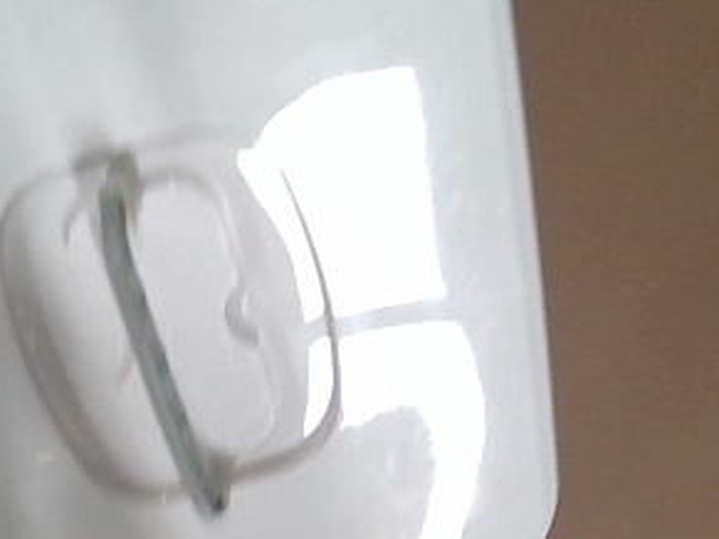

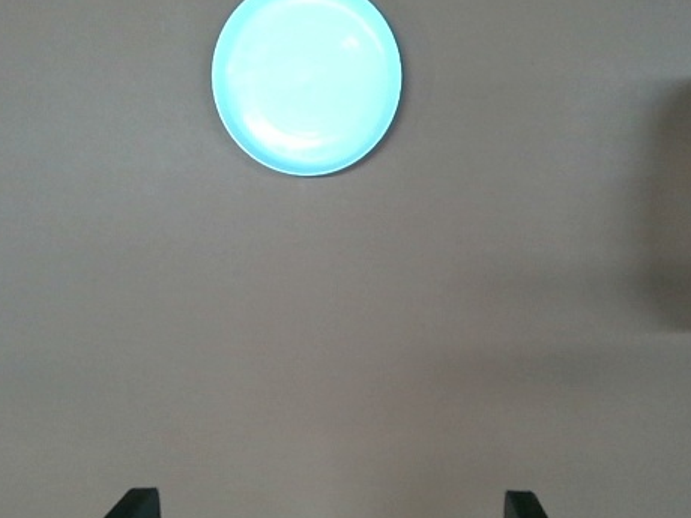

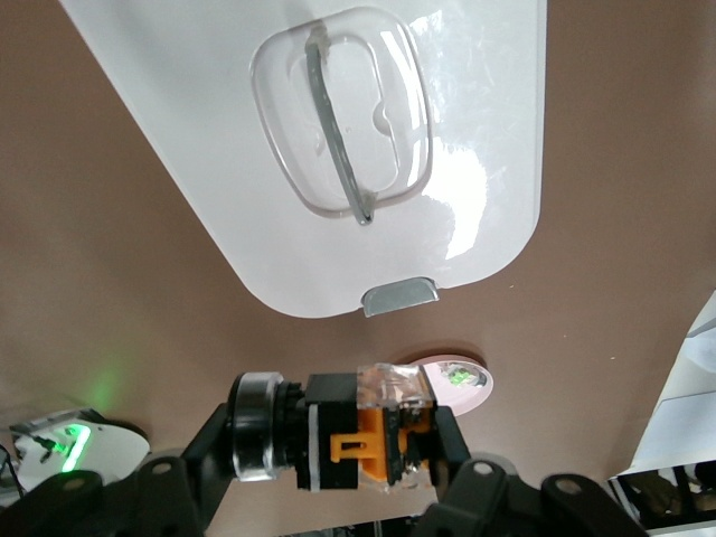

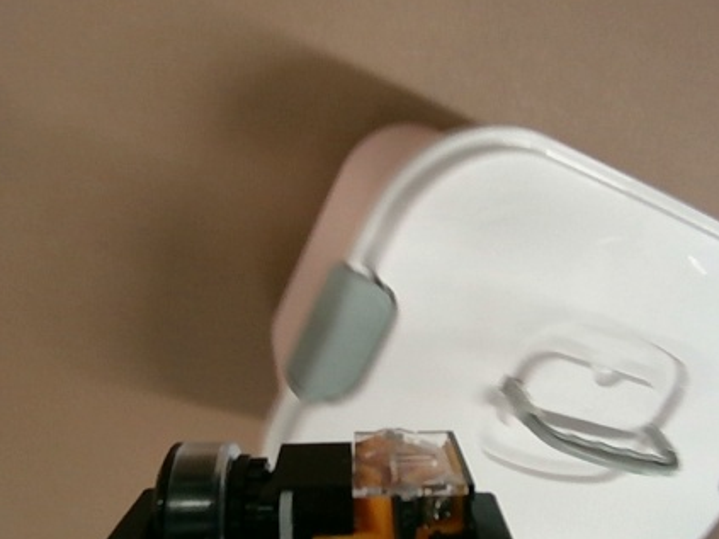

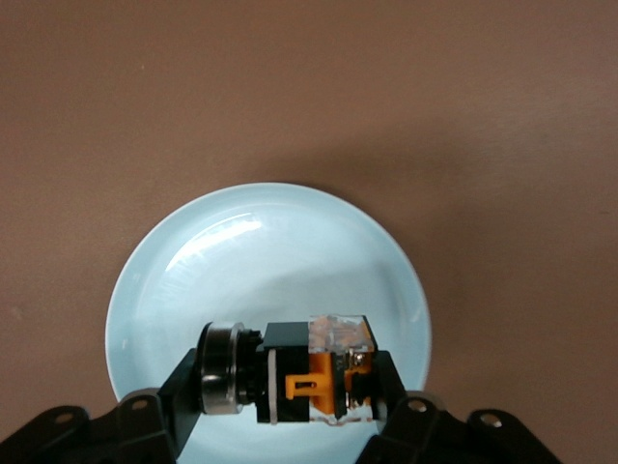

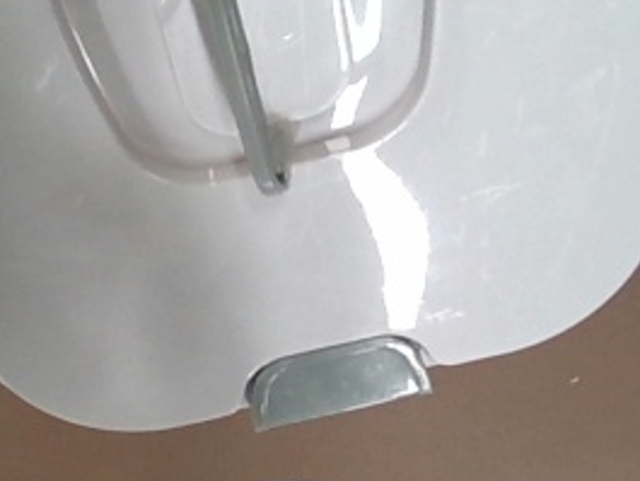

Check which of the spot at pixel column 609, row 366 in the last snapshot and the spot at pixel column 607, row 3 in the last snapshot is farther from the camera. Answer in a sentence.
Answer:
Comparing the spot at pixel column 609, row 366 in the last snapshot with the spot at pixel column 607, row 3 in the last snapshot, the object at greater depth is the spot at pixel column 609, row 366 in the last snapshot.
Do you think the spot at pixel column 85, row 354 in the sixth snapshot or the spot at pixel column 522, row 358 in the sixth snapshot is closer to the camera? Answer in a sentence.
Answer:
Of the spot at pixel column 522, row 358 in the sixth snapshot and the spot at pixel column 85, row 354 in the sixth snapshot, the one nearer the lens is the spot at pixel column 85, row 354 in the sixth snapshot.
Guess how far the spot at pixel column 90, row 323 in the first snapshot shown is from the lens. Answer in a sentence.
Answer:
The spot at pixel column 90, row 323 in the first snapshot shown sits 295 millimeters from the camera.
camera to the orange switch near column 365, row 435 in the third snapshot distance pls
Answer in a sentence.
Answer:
Seen from the camera, the orange switch near column 365, row 435 in the third snapshot lies at a depth of 129 millimeters.
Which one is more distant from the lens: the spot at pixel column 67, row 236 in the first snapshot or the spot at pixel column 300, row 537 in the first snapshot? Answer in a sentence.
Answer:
Given the spot at pixel column 67, row 236 in the first snapshot and the spot at pixel column 300, row 537 in the first snapshot, the farther one from the lens is the spot at pixel column 300, row 537 in the first snapshot.
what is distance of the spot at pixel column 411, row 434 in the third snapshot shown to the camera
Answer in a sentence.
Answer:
Along the camera's viewing axis, the spot at pixel column 411, row 434 in the third snapshot shown is 132 millimeters out.
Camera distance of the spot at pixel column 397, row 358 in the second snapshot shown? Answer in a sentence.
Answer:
The spot at pixel column 397, row 358 in the second snapshot shown has a depth from the camera of 618 millimeters.
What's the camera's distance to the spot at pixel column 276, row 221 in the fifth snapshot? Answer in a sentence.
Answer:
The spot at pixel column 276, row 221 in the fifth snapshot has a depth from the camera of 216 millimeters.
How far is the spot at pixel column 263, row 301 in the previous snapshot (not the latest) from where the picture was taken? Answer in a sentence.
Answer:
Judging by eye, the spot at pixel column 263, row 301 in the previous snapshot (not the latest) is 223 millimeters from the camera.
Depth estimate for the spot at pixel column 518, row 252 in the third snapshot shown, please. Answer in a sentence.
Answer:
The depth of the spot at pixel column 518, row 252 in the third snapshot shown is 338 millimeters.
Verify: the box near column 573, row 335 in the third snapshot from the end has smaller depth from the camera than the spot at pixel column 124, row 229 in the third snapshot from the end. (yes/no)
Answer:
Yes
